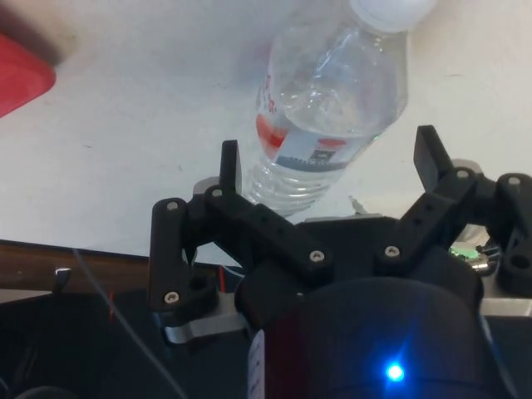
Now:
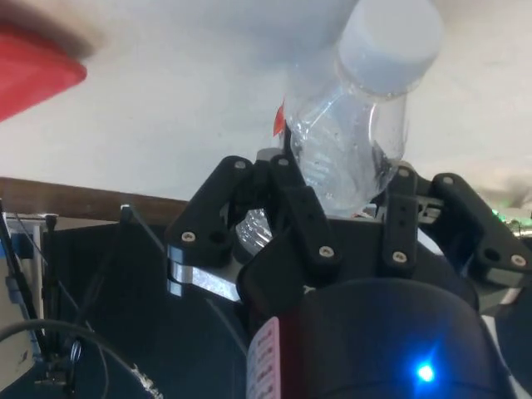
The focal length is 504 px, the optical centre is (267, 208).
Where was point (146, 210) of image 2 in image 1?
[84, 275]
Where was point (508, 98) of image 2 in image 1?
[463, 117]
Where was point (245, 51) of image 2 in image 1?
[223, 59]
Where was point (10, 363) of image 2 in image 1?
out of view
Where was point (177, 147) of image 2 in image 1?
[134, 184]
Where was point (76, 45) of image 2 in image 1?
[45, 49]
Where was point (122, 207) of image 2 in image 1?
[57, 272]
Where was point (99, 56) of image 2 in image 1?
[70, 63]
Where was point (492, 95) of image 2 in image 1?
[449, 113]
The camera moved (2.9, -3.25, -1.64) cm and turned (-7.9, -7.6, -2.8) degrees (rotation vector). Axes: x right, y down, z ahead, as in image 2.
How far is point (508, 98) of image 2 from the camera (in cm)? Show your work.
Same point in image 1: (463, 117)
Lens distortion: small
With the camera's turn undone = (463, 117) rotated by (7.9, 7.6, 2.8) degrees = (560, 47)
Parallax in x = 560 - 508 = 52 px
Pixels from centre = 560 - 267 = 293 px
Depth = (focal length * move right - pixels from centre * move ahead) / parallax = (504 * 2.9 - 293 * (-1.64)) / 52 = (1461.6 - (-480.52)) / 52 = 1942.12 / 52 = 37.3 cm
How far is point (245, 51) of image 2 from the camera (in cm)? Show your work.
Same point in image 1: (223, 59)
Lens distortion: small
With the camera's turn undone = (223, 59) rotated by (7.9, 7.6, 2.8) degrees = (299, -20)
Parallax in y = -20 - 51 = -71 px
Pixels from centre = -20 - 208 = -228 px
Depth = (focal length * move down - pixels from centre * move ahead) / parallax = (504 * (-3.25) - (-228) * (-1.64)) / (-71) = (-1638 - 373.92) / (-71) = -2011.92 / (-71) = 28.3 cm
